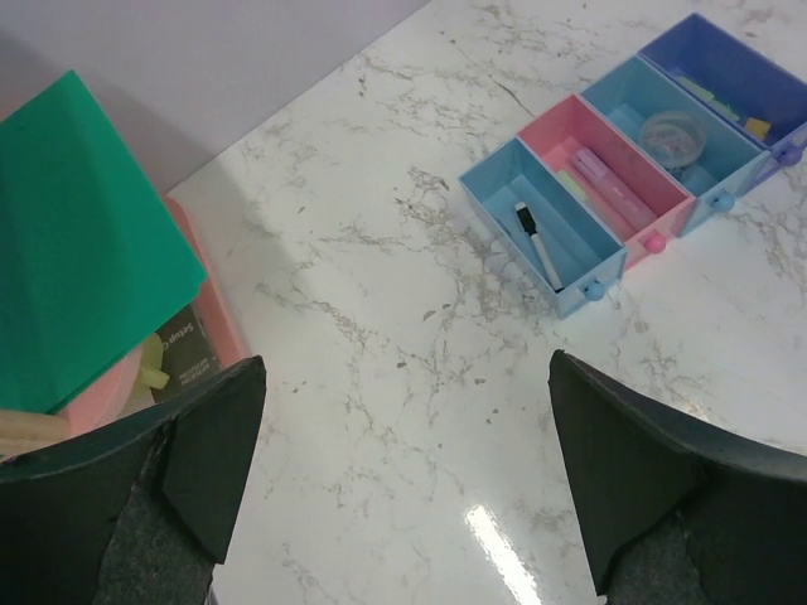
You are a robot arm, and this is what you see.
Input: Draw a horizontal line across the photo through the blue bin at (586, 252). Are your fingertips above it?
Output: No.
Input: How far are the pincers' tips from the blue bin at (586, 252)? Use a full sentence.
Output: Measured from the fingertips, the blue bin at (586, 252) is 412 millimeters away.
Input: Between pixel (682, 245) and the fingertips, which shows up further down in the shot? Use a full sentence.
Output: In the shot, the fingertips appear further down.
